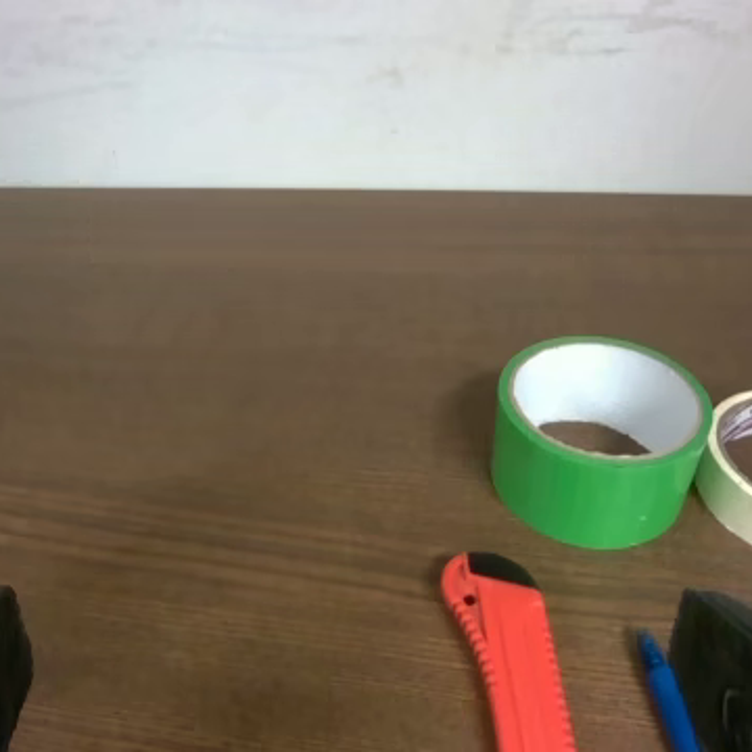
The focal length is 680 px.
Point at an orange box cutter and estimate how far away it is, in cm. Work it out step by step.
Position in the image: (489, 588)
Endpoints: (480, 666), (552, 639)
Span in the image = √((552 - 480)² + (666 - 639)²) = 77 px
Actual span ≈ 2.8 cm
Distance = focal length × actual span / span in the image = 680 × 2.8 / 77 = 24.7 cm
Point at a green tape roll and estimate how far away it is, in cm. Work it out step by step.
Position in the image: (600, 500)
Endpoints: (499, 418), (695, 467)
Span in the image = √((695 - 499)² + (467 - 418)²) = 202 px
Actual span ≈ 8.0 cm
Distance = focal length × actual span / span in the image = 680 × 8.0 / 202 = 26.9 cm
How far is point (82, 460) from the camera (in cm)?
35.3
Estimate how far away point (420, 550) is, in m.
0.296
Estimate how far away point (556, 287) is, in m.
0.465
